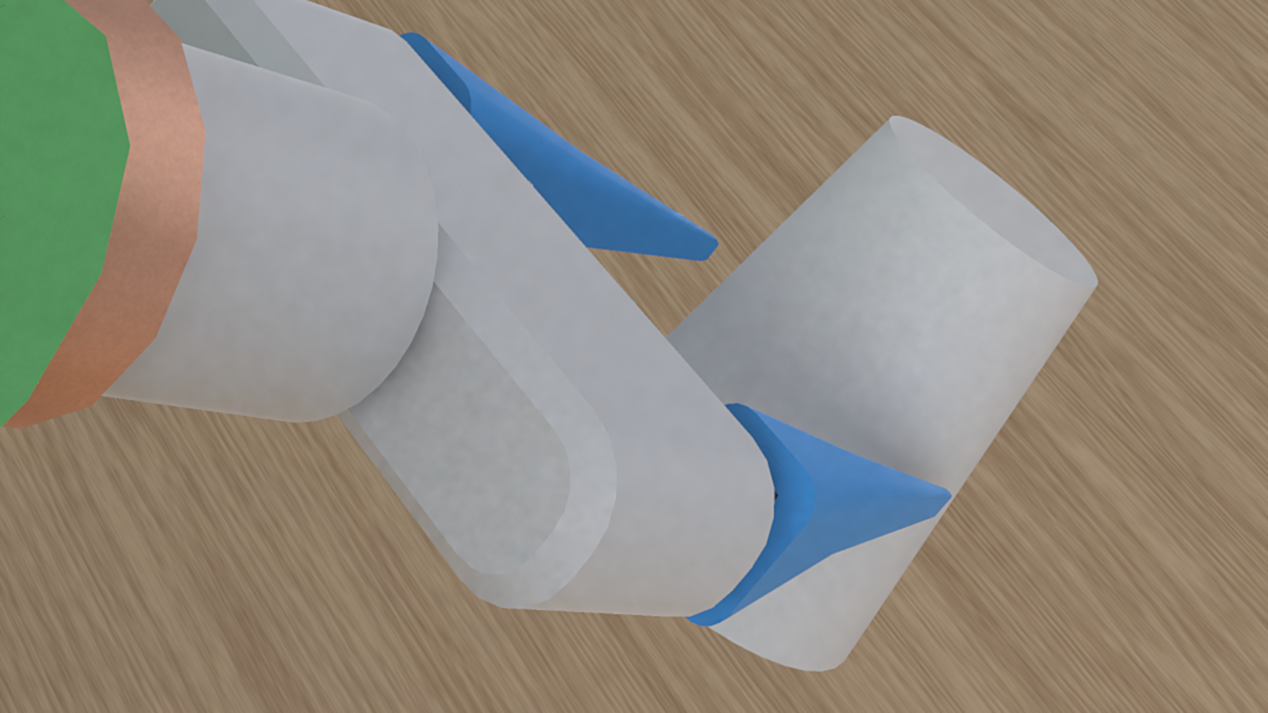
> Would the cup near (886, 350) be farther from the viewpoint than pixel (793, 441)? Return a boolean.
true
> What's the 3D distance pixel (467, 408) to the cup near (886, 350), in mm? No need to be exact.
~147 mm
> What's the range from the camera to pixel (1116, 123), in mm? No need to be exact.
~2407 mm
> Of pixel (446, 425) and pixel (1070, 449), which sits deeper in the scene?
pixel (1070, 449)
> Straight-line distance, pixel (446, 425) to pixel (1070, 449), in mm? No need to be exact.
~1720 mm
> Range to pixel (467, 408), in mm? No need to be exact.
~363 mm
> Is the distance from the camera to pixel (211, 45) smaller than the distance from the camera to pixel (155, 481)? Return a boolean.
true
